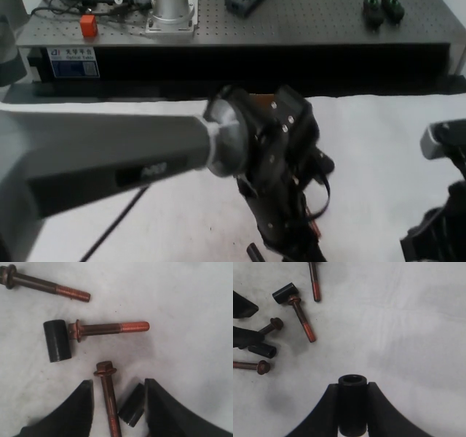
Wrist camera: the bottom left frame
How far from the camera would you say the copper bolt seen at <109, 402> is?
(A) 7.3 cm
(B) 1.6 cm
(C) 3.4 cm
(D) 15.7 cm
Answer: D
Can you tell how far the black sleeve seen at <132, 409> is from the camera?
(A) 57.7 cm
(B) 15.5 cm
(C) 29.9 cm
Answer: B
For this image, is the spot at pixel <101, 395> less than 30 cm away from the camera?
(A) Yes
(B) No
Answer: A
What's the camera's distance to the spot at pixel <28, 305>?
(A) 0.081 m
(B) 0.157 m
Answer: B
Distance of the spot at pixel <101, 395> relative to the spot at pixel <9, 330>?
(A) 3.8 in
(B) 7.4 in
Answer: A
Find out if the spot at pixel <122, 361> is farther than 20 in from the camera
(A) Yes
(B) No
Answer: B
